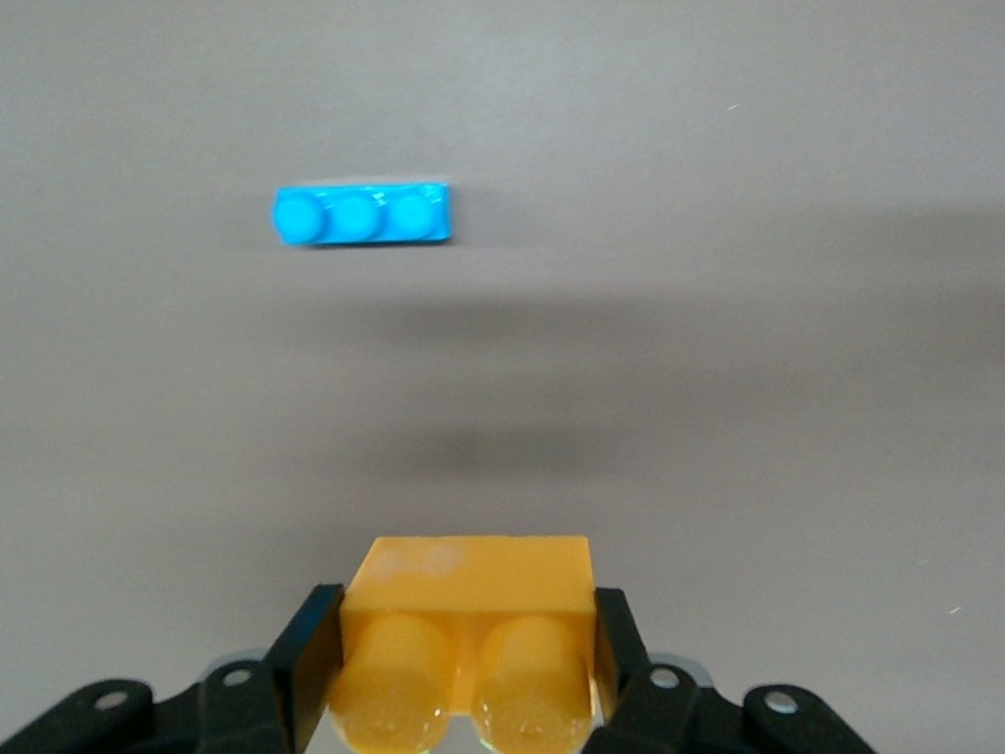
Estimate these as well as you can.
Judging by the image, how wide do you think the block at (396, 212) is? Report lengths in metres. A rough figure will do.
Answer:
0.03 metres
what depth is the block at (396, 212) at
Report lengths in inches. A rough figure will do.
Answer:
13 inches
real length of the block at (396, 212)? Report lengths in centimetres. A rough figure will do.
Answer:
10 centimetres
